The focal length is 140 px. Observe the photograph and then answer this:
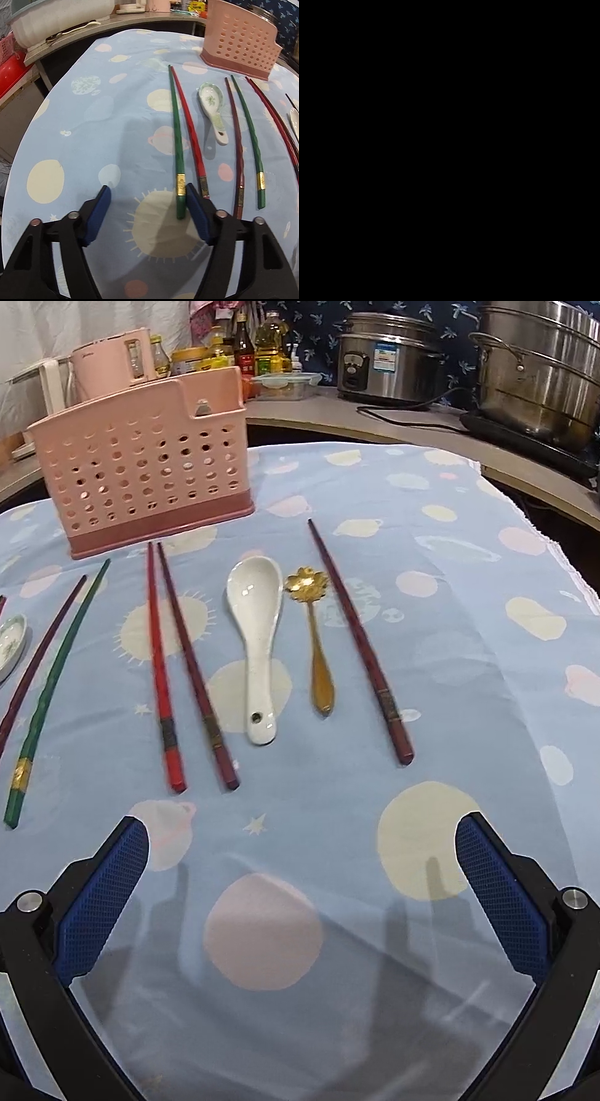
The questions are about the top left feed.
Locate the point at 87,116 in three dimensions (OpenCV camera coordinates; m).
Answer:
(-0.079, -0.042, 0.165)

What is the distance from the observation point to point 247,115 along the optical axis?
16.6 cm

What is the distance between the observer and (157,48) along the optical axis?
0.256 m

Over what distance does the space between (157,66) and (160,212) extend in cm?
22.8

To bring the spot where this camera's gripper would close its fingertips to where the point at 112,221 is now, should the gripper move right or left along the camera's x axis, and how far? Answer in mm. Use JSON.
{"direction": "left", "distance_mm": 28}

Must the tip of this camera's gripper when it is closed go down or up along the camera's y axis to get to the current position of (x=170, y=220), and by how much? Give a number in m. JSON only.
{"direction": "down", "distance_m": 0.025}

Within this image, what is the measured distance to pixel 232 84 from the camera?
204 mm

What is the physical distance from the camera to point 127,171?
0.130 m

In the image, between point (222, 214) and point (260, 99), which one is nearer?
point (222, 214)

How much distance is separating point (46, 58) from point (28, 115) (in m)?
0.213

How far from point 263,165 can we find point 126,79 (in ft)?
0.746

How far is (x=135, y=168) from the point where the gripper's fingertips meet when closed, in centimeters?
1.9

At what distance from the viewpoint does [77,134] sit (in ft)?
0.498

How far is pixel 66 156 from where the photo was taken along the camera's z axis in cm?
13.8

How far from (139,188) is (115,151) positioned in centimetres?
4.6

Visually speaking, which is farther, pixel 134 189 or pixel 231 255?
pixel 134 189

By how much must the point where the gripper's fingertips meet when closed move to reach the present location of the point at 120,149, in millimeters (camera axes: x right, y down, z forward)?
(-26, -35, 12)

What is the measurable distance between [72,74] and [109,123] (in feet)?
0.535

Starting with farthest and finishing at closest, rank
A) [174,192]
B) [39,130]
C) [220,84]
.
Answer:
[220,84]
[39,130]
[174,192]

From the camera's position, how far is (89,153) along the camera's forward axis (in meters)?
0.140

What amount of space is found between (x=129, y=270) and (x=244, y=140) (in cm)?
18.5

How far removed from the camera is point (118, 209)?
112 mm

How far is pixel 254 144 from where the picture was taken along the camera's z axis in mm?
142

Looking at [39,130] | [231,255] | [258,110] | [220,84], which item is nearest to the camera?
[231,255]

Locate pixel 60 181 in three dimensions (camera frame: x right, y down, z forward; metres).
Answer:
(-0.092, 0.034, 0.124)

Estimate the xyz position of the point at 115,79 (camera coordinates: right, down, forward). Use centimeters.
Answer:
(-5.3, -11.1, 20.2)

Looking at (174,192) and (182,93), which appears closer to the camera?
(174,192)
